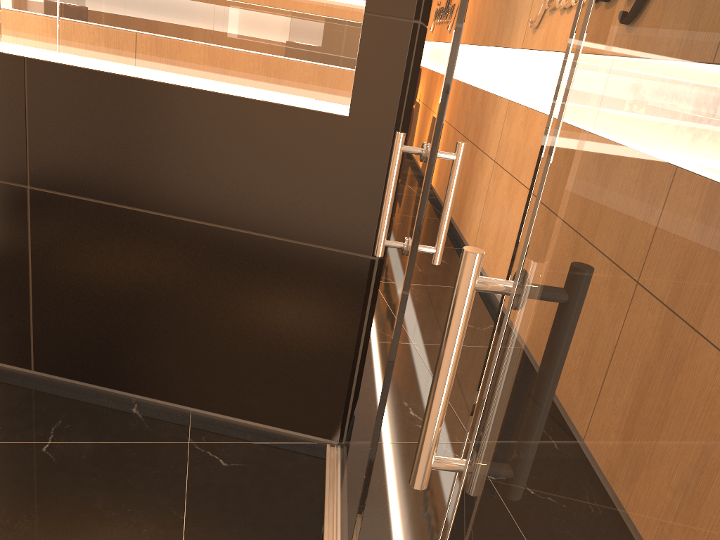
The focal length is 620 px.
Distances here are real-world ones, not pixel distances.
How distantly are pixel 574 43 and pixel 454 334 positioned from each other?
0.33 metres

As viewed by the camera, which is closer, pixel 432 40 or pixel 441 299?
pixel 432 40

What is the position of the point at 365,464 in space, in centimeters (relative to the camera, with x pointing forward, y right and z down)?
(178, 2, 56)

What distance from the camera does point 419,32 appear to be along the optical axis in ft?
6.35

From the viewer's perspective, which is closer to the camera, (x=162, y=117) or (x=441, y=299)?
(x=162, y=117)

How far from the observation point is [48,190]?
2587 mm

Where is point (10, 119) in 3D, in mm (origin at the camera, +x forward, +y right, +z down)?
(2508, -1407, -604)

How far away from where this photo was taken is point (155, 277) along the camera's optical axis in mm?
2638

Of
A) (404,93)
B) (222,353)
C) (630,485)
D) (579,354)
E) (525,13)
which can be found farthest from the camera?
(525,13)

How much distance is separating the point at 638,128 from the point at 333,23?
6.42ft

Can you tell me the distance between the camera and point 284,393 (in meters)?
2.72

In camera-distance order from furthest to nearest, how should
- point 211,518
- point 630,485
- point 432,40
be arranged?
1. point 211,518
2. point 432,40
3. point 630,485

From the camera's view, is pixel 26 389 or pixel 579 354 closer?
pixel 579 354

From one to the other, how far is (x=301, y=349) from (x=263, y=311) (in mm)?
230

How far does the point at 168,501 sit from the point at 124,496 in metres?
0.16

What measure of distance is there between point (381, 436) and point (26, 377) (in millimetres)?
1693

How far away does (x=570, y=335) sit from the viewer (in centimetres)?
49

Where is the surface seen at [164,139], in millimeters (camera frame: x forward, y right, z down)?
(2435, -762, -509)

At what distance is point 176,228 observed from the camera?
255 cm

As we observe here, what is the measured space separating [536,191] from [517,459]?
0.30 meters

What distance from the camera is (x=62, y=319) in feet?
9.11

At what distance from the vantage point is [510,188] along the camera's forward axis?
4776mm

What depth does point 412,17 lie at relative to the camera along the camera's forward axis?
7.07ft
